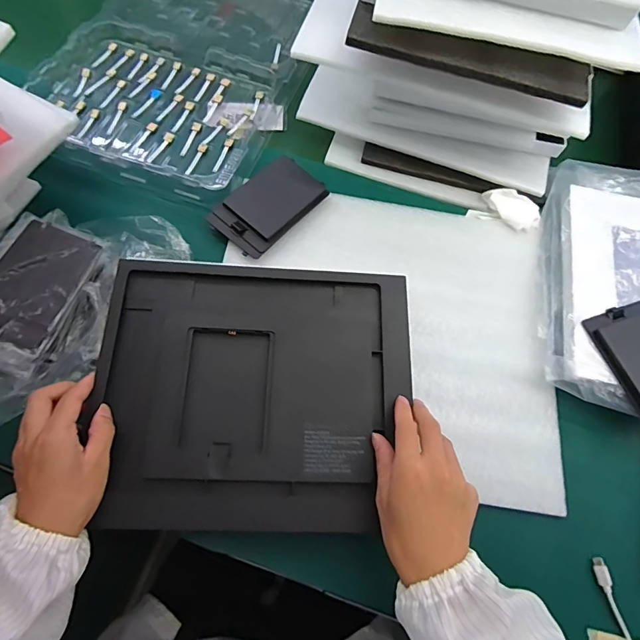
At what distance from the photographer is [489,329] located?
0.47 metres

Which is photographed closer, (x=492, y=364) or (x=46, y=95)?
(x=492, y=364)

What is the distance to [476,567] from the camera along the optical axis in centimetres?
30.1

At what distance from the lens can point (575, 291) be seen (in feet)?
1.51

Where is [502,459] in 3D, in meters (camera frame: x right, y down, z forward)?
(0.181, 0.138, 0.417)

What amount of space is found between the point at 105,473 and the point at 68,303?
168mm

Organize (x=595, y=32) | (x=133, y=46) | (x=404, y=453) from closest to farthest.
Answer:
1. (x=404, y=453)
2. (x=595, y=32)
3. (x=133, y=46)

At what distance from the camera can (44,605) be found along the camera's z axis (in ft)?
0.92

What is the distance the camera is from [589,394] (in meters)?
0.42

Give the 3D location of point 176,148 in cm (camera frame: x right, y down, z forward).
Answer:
(-18.5, -22.0, 54.0)

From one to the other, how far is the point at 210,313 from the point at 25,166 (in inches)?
8.85

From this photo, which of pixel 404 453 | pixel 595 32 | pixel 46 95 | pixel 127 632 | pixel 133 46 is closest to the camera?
pixel 404 453

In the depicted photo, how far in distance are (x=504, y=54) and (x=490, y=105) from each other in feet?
0.30

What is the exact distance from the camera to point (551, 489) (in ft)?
1.33

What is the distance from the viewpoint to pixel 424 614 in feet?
0.93

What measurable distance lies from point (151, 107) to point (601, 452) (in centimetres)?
68.1

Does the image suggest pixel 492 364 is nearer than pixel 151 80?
Yes

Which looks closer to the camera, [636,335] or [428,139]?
[636,335]

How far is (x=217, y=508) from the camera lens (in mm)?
361

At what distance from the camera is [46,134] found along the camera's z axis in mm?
404

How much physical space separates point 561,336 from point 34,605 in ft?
1.65

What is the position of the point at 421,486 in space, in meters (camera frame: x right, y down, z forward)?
(0.076, 0.125, 0.315)

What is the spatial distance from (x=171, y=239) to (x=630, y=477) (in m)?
0.55
